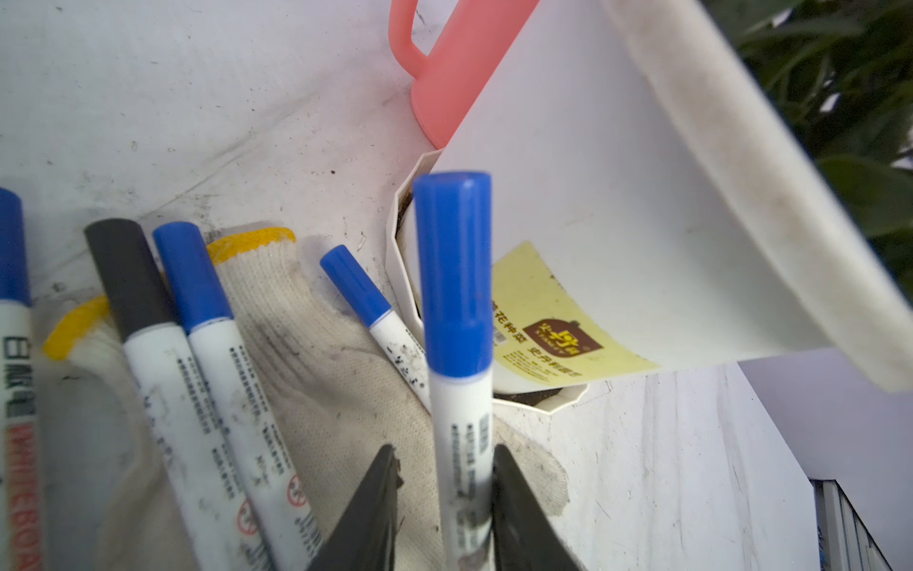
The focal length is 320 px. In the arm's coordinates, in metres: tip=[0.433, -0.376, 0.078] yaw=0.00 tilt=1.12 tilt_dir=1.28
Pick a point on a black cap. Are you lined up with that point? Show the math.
Black cap: at (119, 246)
Going straight down, the gripper lands at: (379, 478)
Offset right in the picture ≈ -0.099 m
Offset up in the picture ≈ 0.052 m
Picture right, in the arm's axes = (cos(yaw), sin(yaw)) = (cos(0.00), sin(0.00)) = (1.000, 0.000)
Picture up, in the arm's axes = (-sin(yaw), cos(yaw)) = (0.000, 1.000)
Move = offset right * picture right + offset up * picture up = -0.099 * (1.000, 0.000) + 0.052 * (0.000, 1.000) = (-0.099, 0.052) m
Target = tip + move = (0.433, -0.376) + (-0.099, 0.052) = (0.334, -0.324) m
Length of the move = sqrt((-0.099)^2 + 0.052^2) = 0.112 m
Lined up (within 0.02 m)? 0.112 >= 0.02, so no
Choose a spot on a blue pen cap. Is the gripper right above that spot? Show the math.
Blue pen cap: at (451, 195)
Going straight down, the gripper lands at: (379, 478)
Offset right in the picture ≈ -0.037 m (measured in the arm's xy plane; from this camera angle, the point appears right of the landing spot)
Offset up in the picture ≈ 0.028 m
Picture right, in the arm's axes = (cos(yaw), sin(yaw)) = (cos(0.00), sin(0.00)) = (1.000, 0.000)
Picture up, in the arm's axes = (-sin(yaw), cos(yaw)) = (0.000, 1.000)
Move = offset right * picture right + offset up * picture up = -0.037 * (1.000, 0.000) + 0.028 * (0.000, 1.000) = (-0.037, 0.028) m
Target = tip + move = (0.433, -0.376) + (-0.037, 0.028) = (0.396, -0.348) m
Length of the move = sqrt((-0.037)^2 + 0.028^2) = 0.046 m
Lined up (within 0.02 m)? 0.046 >= 0.02, so no
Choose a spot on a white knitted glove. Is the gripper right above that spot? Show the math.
White knitted glove: at (347, 407)
Going straight down, the gripper lands at: (379, 478)
Offset right in the picture ≈ -0.019 m
Offset up in the picture ≈ 0.022 m
Picture right, in the arm's axes = (cos(yaw), sin(yaw)) = (cos(0.00), sin(0.00)) = (1.000, 0.000)
Picture up, in the arm's axes = (-sin(yaw), cos(yaw)) = (0.000, 1.000)
Move = offset right * picture right + offset up * picture up = -0.019 * (1.000, 0.000) + 0.022 * (0.000, 1.000) = (-0.019, 0.022) m
Target = tip + move = (0.433, -0.376) + (-0.019, 0.022) = (0.414, -0.354) m
Length of the move = sqrt((-0.019)^2 + 0.022^2) = 0.029 m
Lined up (within 0.02 m)? 0.029 >= 0.02, so no
